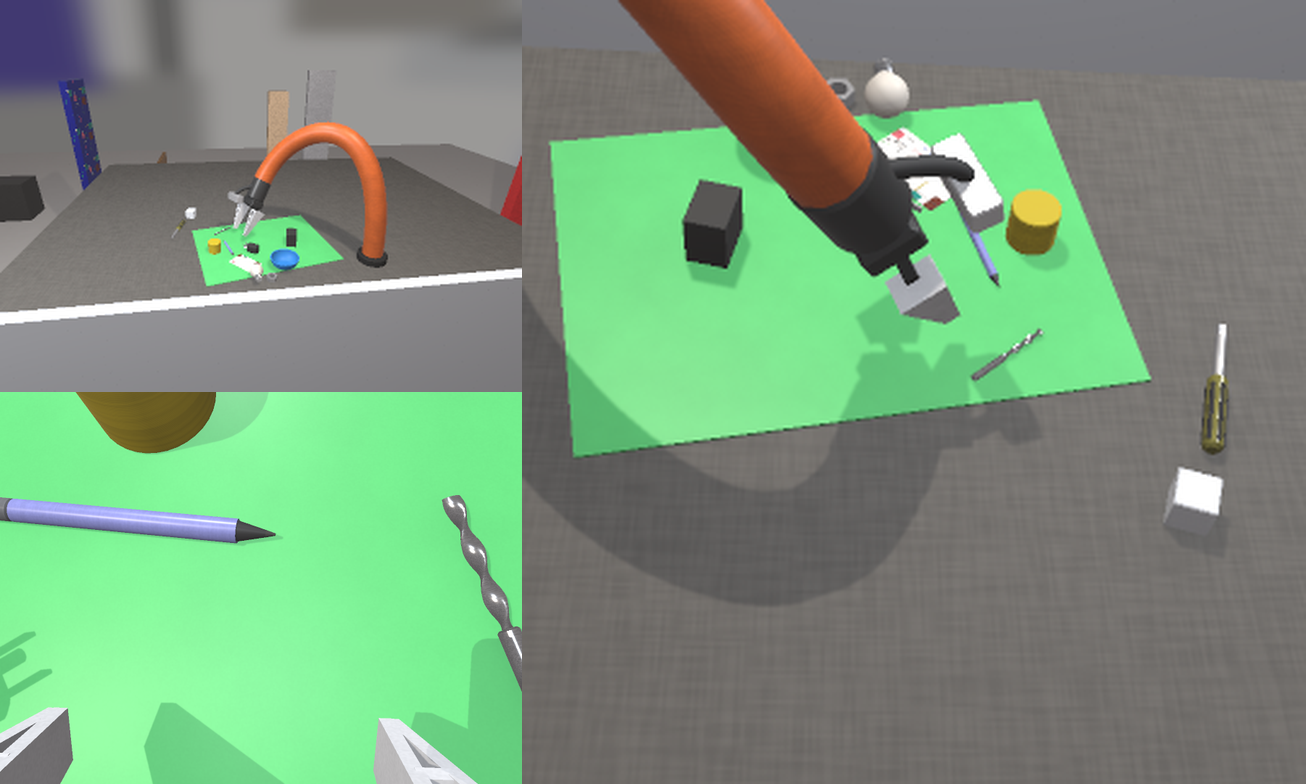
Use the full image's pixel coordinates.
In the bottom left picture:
Robot, how far forward along the approach axis is the pen from your fingertips? In inches, please. Leave out the unit.
Answer:
1.9
Compute the lateral displacement of the pen from the center of the fingertips. In inches, please.
Answer:
1.2 to the left
By how much, and which way, is the drill bit off to the side of the gripper? In inches, please.
Answer:
2.7 to the right
